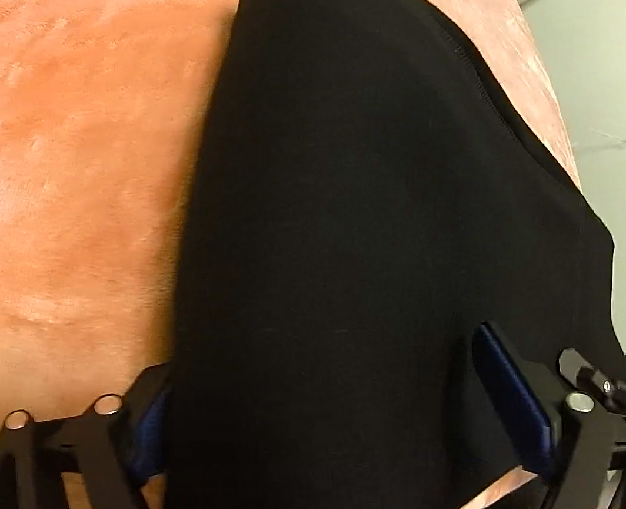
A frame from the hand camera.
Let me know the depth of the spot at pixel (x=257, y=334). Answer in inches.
3.3 in

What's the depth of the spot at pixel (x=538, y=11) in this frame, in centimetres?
149.4 cm

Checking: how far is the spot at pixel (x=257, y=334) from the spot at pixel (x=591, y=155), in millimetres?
1670 mm

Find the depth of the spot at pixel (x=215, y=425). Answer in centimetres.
7.7 cm

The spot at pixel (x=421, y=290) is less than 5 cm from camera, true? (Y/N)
N

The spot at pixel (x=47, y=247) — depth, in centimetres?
9.6 cm

